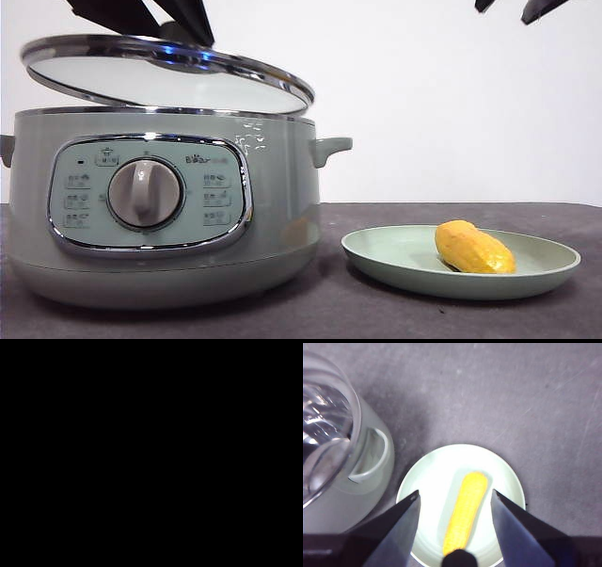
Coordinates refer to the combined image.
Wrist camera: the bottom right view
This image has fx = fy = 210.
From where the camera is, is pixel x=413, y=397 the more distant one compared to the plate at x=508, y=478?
yes
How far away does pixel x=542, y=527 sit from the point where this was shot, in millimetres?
86 millimetres
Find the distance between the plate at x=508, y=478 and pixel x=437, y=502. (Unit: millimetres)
124 millimetres
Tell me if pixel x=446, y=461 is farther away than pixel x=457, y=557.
yes
